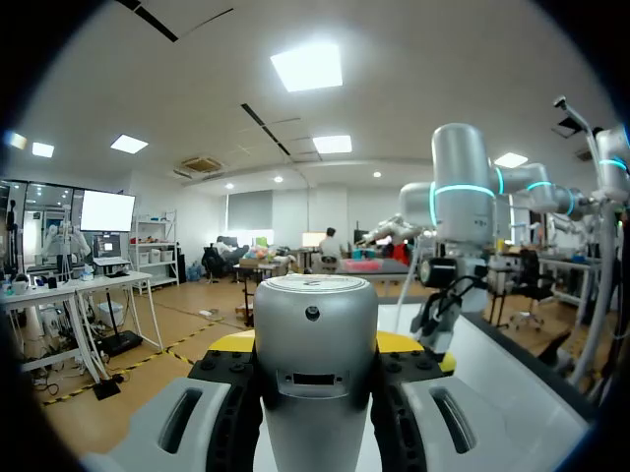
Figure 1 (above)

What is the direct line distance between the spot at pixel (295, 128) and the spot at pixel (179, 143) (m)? 1.90 m
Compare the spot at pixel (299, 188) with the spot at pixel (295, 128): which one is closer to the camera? the spot at pixel (295, 128)
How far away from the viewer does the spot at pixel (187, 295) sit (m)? 3.21 m
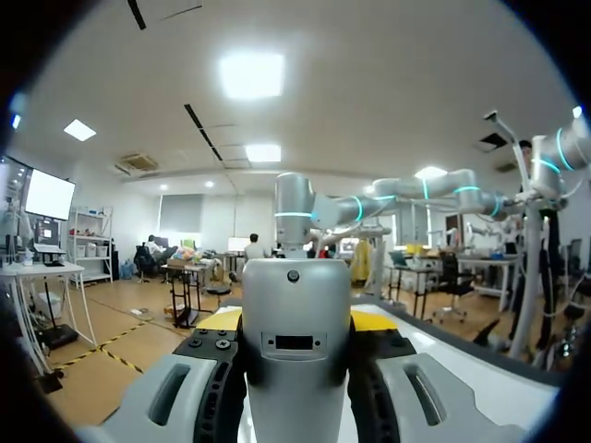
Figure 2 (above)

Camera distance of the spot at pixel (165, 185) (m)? 4.02 m
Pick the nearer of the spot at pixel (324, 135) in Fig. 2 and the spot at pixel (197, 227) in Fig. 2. the spot at pixel (324, 135) in Fig. 2
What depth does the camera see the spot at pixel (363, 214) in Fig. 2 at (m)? 0.74 m
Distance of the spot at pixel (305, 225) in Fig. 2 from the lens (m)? 0.50 m
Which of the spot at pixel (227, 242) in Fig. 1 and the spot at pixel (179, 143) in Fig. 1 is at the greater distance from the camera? the spot at pixel (227, 242) in Fig. 1
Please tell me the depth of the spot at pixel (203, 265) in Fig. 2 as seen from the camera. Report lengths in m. 2.07 m
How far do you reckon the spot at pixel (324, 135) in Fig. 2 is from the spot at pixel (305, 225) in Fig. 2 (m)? 2.67 m
